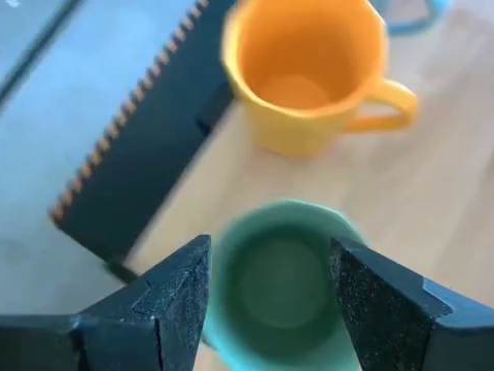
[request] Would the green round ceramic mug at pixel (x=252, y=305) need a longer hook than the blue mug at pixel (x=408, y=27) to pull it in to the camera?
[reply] No.
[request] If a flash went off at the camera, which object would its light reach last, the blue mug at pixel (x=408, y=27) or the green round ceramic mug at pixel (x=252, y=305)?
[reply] The blue mug.
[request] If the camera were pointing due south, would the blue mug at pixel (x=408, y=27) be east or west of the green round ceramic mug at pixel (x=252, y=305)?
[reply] West.
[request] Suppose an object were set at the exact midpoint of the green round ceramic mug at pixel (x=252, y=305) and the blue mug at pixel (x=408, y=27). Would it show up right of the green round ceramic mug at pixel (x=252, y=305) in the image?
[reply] Yes.
